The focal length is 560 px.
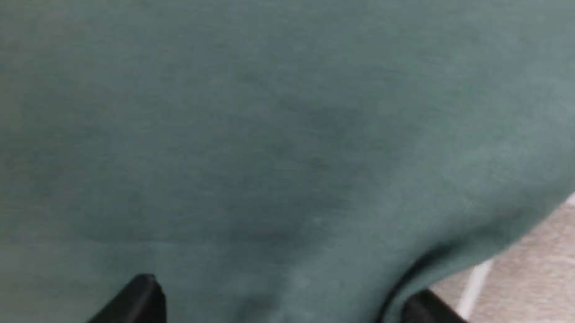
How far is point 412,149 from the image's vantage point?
10.6 centimetres

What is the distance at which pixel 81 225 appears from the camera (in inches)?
4.57

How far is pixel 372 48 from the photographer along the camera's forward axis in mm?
101

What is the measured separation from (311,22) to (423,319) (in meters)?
0.054

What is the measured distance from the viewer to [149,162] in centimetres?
11.0

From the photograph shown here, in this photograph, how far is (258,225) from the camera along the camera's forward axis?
4.50 inches

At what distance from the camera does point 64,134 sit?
11.0cm

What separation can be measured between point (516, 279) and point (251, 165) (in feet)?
0.192

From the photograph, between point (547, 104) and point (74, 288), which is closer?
point (547, 104)

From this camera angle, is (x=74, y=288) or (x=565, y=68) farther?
(x=74, y=288)

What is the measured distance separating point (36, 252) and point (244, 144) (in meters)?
0.052

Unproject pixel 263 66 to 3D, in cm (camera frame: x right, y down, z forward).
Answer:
(-0.4, -1.7, 10.3)

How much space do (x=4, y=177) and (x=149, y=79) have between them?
38 millimetres

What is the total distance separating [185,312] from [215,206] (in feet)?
0.087

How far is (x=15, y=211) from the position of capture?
0.381 feet

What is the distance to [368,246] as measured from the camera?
111 millimetres

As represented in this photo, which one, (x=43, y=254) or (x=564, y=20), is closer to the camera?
(x=564, y=20)

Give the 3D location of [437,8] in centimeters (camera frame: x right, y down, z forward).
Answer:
(2.6, -2.6, 9.8)

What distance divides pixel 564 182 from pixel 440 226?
0.076 feet

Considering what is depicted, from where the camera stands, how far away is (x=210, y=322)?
0.400 ft

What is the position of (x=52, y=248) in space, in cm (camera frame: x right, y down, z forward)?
(-5.0, 1.9, 11.8)
